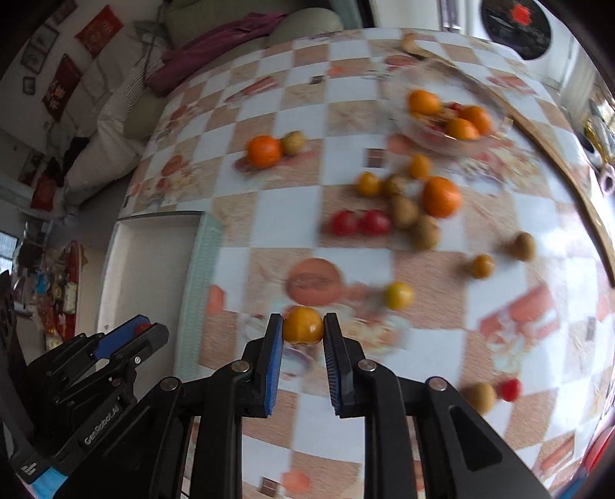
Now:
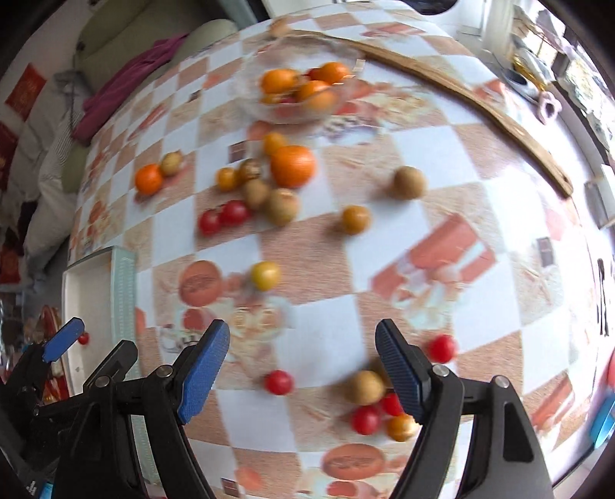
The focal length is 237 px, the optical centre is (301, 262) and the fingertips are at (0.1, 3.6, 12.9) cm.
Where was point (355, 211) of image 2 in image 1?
[486, 259]
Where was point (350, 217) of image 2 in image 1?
[482, 263]
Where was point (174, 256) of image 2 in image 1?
[285, 245]
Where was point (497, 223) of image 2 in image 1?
[567, 296]
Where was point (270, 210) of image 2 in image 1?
[417, 234]
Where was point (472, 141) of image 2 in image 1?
[566, 220]
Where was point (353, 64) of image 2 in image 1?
[500, 119]
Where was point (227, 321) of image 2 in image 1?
[339, 328]
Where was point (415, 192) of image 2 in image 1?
[528, 256]
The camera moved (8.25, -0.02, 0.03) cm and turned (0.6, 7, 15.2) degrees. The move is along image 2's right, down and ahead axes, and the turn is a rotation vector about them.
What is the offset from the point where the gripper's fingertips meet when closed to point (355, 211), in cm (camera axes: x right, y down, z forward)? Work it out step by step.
In image 1: (486, 259)
Lens distortion: too large to triangulate
Depth ≈ 15.6 cm
Right of the camera ≈ 3.7 cm
Down from the camera ≈ -3.5 cm
From the fingertips = (right, down, depth) - fingertips = (3.7, -3.5, 15.6) - (0.1, 3.6, 12.9) = (3.6, -7.1, 2.7) cm
Would the fingertips close on that exact spot? no
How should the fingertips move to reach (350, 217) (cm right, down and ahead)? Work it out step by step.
In image 1: (482, 263)
Lens distortion: too large to triangulate
Depth ≈ 15.7 cm
Right of the camera = (x - centre x) * depth / focal length = (350 - 301) * 15.7 / 237 = 3.2 cm
Down from the camera = (y - centre y) * depth / focal length = (217 - 262) * 15.7 / 237 = -3.0 cm
From the fingertips = (right, down, depth) - fingertips = (3.2, -3.0, 15.7) - (0.1, 3.6, 12.9) = (3.1, -6.6, 2.8) cm
Would the fingertips close on that exact spot? no
